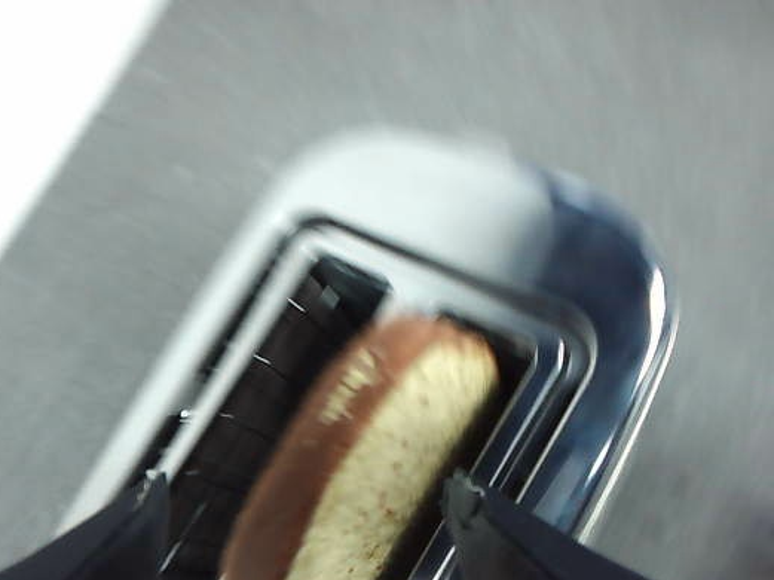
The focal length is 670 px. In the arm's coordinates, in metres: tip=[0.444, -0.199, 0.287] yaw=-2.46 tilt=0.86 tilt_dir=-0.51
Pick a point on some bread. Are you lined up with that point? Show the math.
Bread: at (363, 452)
Where the gripper would land if it went straight down: (421, 551)
Offset right in the picture ≈ -0.002 m
Offset up in the picture ≈ 0.020 m
Picture right, in the arm's axes = (cos(yaw), sin(yaw)) = (cos(-2.46), sin(-2.46)) = (-0.777, -0.630)
Picture up, in the arm's axes = (-sin(yaw), cos(yaw)) = (0.630, -0.777)
Move = offset right × picture right + offset up × picture up = -0.002 × (-0.777, -0.630) + 0.020 × (0.630, -0.777) = (0.014, -0.014) m
Target = tip + move = (0.444, -0.199) + (0.014, -0.014) = (0.458, -0.213) m
Length of the move = √(0.014² + (-0.014)²) = 0.01980 m
Lined up (within 0.02 m)? 0.01980 < 0.02, so yes
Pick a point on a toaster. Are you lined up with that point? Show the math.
Toaster: at (385, 222)
Where the gripper would land if it went straight down: (421, 551)
Offset right in the picture ≈ -0.002 m
Offset up in the picture ≈ 0.114 m
Picture right, in the arm's axes = (cos(yaw), sin(yaw)) = (cos(-2.46), sin(-2.46)) = (-0.777, -0.630)
Picture up, in the arm's axes = (-sin(yaw), cos(yaw)) = (0.630, -0.777)
Move = offset right × picture right + offset up × picture up = -0.002 × (-0.777, -0.630) + 0.114 × (0.630, -0.777) = (0.073, -0.087) m
Target = tip + move = (0.444, -0.199) + (0.073, -0.087) = (0.517, -0.286) m
Length of the move = √(0.073² + (-0.087)²) = 0.114 m
Lined up (within 0.02 m)? 0.114 ≥ 0.02, so no
